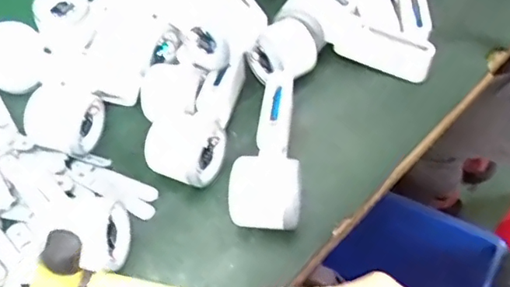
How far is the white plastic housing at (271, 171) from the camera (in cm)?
50.8
